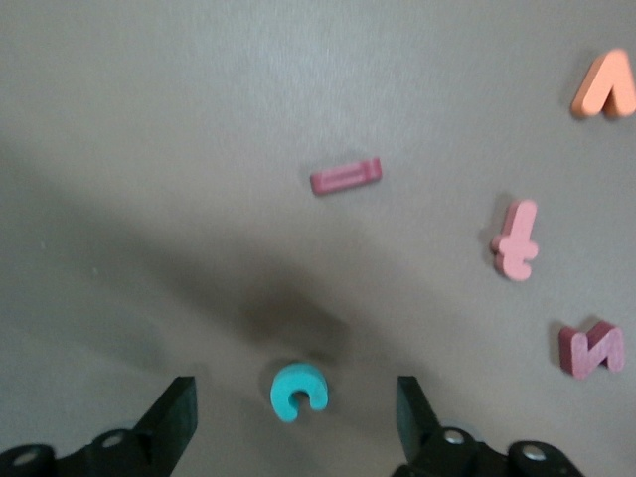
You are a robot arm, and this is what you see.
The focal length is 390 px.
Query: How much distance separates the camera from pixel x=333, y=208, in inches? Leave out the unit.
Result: 6.3
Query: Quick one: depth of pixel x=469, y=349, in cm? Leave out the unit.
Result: 17.3
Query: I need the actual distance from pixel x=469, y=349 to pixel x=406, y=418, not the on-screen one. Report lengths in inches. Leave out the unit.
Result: 2.2
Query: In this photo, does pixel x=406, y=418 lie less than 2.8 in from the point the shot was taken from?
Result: No.
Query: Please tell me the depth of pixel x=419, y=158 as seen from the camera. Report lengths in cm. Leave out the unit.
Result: 15.8
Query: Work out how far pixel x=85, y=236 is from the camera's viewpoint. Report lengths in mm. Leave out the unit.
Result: 158
